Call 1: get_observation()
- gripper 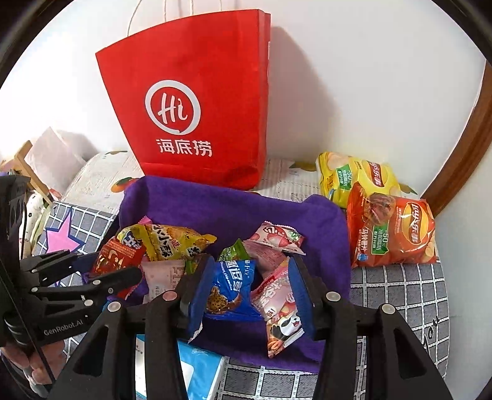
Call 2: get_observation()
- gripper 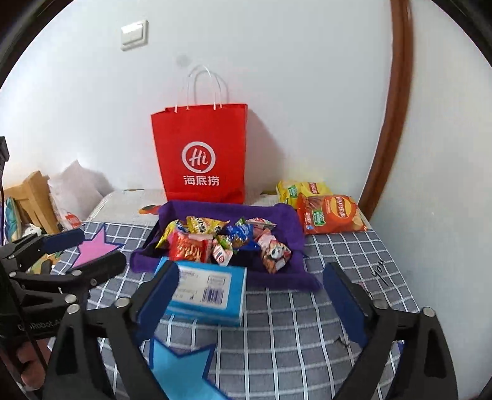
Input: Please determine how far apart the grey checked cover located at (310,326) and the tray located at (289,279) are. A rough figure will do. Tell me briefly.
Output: roughly 97mm
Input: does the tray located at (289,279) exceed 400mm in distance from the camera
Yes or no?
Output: No
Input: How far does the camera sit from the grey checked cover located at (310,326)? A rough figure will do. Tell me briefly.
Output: Close to 266mm.
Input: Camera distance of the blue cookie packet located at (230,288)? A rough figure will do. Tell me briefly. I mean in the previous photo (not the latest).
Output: 160mm from the camera.
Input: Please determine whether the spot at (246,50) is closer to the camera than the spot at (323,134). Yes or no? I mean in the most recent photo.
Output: Yes
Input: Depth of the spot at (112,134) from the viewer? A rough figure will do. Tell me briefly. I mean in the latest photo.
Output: I'd estimate 502mm.
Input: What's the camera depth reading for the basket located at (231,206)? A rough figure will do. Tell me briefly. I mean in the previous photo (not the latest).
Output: It's about 286mm away.
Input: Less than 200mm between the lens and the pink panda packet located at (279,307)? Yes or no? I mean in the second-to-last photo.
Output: Yes
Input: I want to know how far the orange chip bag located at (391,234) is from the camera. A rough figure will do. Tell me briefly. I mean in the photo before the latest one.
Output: 213mm, roughly.
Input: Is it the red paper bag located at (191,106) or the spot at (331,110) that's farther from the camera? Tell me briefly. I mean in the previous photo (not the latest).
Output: The spot at (331,110) is further.
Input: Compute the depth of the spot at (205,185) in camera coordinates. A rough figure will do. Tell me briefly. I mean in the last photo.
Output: Estimated at 500mm.
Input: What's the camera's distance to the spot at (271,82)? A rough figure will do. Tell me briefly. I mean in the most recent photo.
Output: Looks like 449mm.
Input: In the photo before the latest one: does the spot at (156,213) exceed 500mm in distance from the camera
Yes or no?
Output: No
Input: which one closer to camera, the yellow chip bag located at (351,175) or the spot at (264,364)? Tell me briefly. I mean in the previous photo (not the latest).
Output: That would be the spot at (264,364).
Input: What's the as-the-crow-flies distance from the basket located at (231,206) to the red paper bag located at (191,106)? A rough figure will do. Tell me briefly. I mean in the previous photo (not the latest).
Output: 152mm or so.
